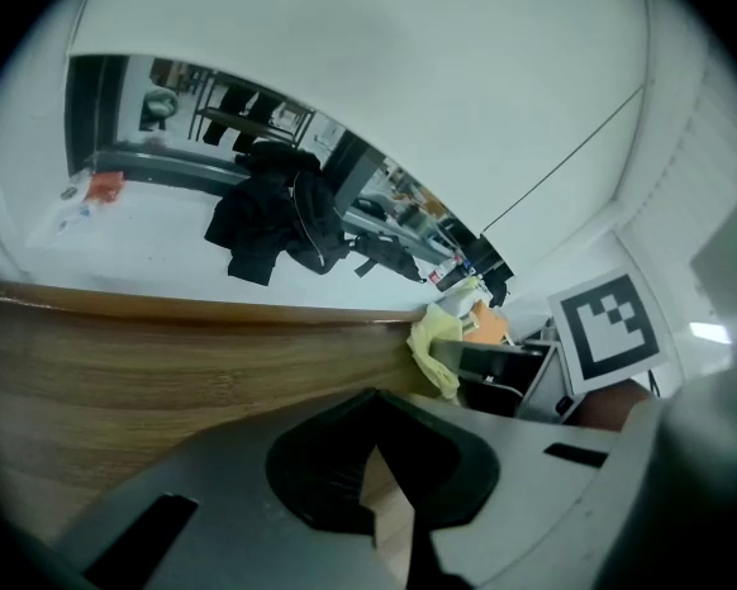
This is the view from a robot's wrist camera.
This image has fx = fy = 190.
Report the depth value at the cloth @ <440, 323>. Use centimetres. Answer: About 20.5 centimetres.
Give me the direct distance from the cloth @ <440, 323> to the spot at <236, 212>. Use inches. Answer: I'd say 20.9 inches.
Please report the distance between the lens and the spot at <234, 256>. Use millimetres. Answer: 413 millimetres, roughly.
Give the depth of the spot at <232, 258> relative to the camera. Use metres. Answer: About 0.410 metres.
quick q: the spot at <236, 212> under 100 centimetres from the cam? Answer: yes
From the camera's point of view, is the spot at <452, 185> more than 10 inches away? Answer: yes
